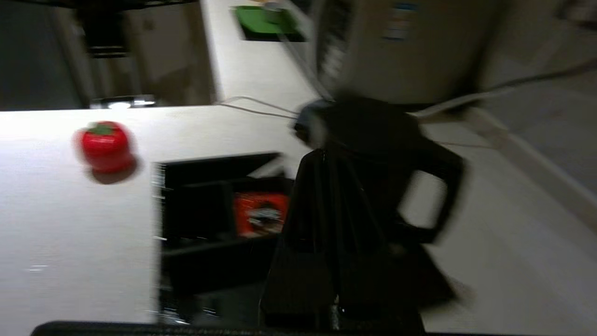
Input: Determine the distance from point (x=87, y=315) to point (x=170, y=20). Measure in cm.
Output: 148.4cm
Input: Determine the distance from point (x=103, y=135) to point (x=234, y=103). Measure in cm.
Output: 27.9cm
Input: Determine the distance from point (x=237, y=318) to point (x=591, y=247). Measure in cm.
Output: 56.2cm
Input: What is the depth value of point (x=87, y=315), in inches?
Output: 12.4in
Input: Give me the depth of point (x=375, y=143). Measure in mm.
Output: 298mm
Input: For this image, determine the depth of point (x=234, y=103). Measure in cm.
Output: 65.5cm
